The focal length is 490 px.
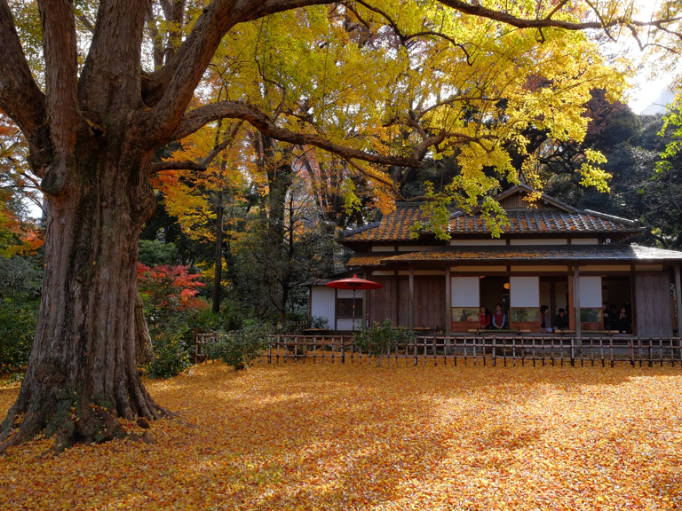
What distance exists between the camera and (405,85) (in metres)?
11.4

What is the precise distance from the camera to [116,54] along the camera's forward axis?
6545 mm

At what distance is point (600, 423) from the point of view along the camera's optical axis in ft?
21.8

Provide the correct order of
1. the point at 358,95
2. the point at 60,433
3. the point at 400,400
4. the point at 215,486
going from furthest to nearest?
the point at 358,95 → the point at 400,400 → the point at 60,433 → the point at 215,486

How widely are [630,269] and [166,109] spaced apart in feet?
49.3

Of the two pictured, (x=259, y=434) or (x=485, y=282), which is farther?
(x=485, y=282)

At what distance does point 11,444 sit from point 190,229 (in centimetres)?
1803

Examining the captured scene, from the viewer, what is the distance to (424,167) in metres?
25.6

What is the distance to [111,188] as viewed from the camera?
641 cm

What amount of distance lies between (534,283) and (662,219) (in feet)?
51.6

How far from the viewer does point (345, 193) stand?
38.5 feet

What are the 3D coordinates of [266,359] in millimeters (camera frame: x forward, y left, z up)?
(13956, 2021, -2885)

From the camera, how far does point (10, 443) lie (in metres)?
5.67

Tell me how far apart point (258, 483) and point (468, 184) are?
8973 mm

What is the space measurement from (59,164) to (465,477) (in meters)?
5.64

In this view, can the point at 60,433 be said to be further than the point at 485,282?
No

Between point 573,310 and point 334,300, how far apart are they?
889 cm

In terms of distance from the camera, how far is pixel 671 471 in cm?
473

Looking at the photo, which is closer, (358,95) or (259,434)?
(259,434)

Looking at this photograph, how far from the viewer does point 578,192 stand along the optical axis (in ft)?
90.1

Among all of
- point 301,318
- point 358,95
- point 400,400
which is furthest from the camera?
point 301,318

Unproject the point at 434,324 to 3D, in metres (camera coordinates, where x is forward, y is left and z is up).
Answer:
(17.45, -3.38, -2.46)

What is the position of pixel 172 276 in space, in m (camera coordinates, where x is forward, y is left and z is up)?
(14.76, 4.85, -0.59)
